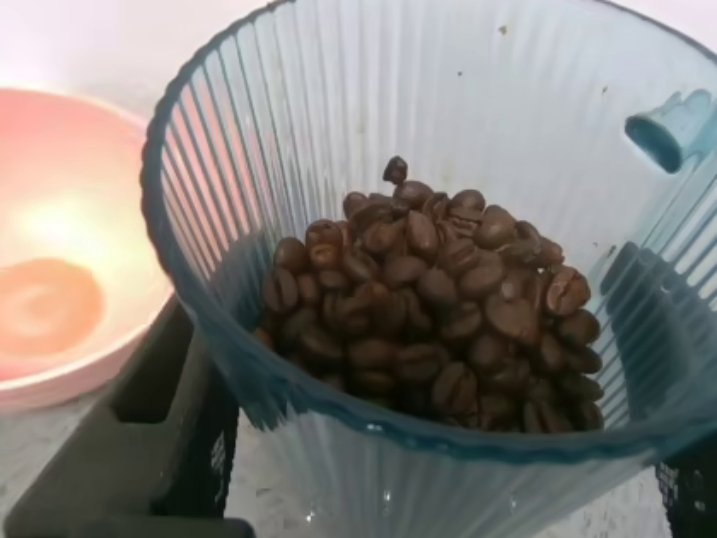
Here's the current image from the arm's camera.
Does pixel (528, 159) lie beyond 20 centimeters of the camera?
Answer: No
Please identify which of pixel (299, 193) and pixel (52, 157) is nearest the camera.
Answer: Pixel (299, 193)
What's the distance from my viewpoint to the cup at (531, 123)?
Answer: 13.2 centimeters
